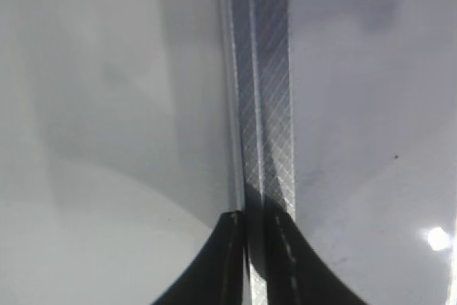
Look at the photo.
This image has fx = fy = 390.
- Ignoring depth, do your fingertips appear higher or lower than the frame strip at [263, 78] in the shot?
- In the shot, the fingertips appear lower than the frame strip at [263, 78].
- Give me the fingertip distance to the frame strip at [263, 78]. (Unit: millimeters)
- 53 millimeters, roughly.
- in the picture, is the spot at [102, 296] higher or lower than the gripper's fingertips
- In the picture, the spot at [102, 296] appears lower than the gripper's fingertips.
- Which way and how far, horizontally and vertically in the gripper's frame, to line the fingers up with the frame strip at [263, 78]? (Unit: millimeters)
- Go 2 millimeters to the right and 51 millimeters up.
